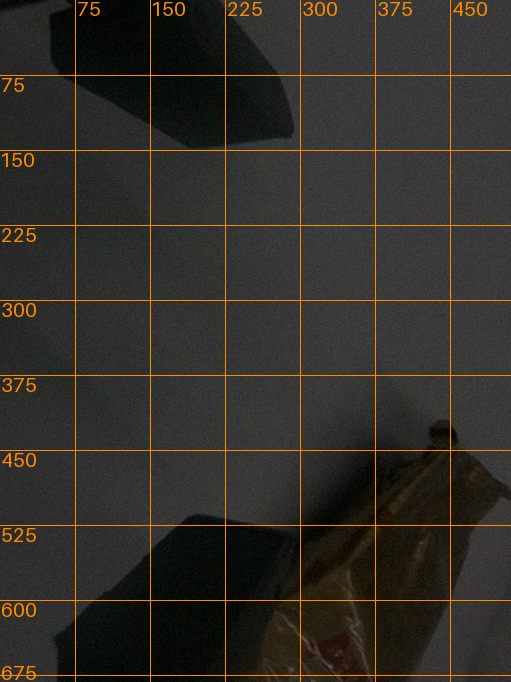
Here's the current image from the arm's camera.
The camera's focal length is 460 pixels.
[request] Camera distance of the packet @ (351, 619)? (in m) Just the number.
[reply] 0.150
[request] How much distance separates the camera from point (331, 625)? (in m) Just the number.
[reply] 0.148
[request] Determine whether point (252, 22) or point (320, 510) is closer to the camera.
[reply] point (252, 22)
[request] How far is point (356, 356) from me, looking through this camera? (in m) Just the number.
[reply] 0.170
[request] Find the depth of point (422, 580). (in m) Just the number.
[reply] 0.171
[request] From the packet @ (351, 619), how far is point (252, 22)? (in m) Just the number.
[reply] 0.180
